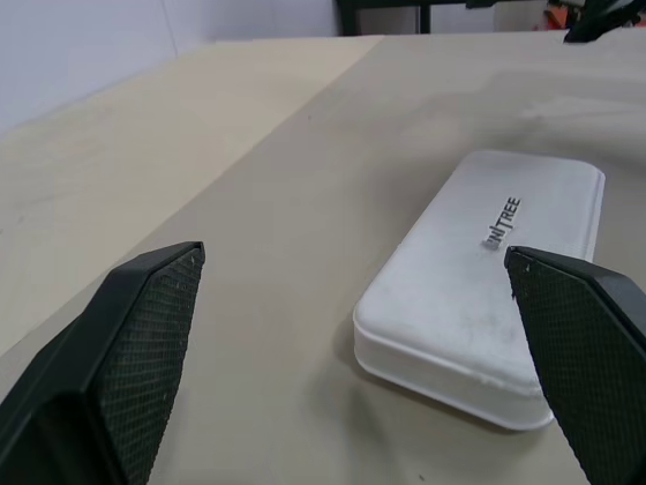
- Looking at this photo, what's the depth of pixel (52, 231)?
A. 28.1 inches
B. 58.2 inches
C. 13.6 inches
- C
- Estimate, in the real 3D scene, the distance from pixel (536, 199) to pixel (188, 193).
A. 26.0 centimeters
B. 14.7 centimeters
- A
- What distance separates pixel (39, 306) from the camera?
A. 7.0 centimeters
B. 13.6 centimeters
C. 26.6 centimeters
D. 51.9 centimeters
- C
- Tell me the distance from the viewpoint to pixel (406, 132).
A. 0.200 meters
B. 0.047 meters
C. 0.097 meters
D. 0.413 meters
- D
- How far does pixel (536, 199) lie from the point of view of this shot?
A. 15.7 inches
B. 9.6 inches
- B
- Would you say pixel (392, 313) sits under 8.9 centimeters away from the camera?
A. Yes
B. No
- B
